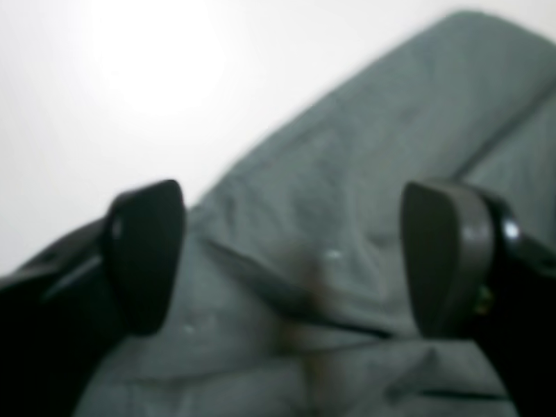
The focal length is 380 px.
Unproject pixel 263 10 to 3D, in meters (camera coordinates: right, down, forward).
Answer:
(-0.006, -0.081, 0.158)

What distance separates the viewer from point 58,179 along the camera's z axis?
0.429 feet

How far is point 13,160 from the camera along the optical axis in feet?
0.407

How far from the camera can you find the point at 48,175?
5.08 inches

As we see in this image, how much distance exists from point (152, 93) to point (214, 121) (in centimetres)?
2.4

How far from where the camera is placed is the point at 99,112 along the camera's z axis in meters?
0.135

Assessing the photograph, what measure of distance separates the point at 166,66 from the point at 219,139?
32 mm

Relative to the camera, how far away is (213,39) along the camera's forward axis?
0.150 m

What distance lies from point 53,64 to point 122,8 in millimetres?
30

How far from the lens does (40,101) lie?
0.126 m

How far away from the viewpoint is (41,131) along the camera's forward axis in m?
0.127

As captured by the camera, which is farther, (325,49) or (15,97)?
(325,49)

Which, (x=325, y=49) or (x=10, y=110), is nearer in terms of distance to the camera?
(x=10, y=110)

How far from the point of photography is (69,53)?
0.129m

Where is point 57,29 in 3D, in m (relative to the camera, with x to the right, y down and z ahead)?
(-0.070, -0.057, 0.127)
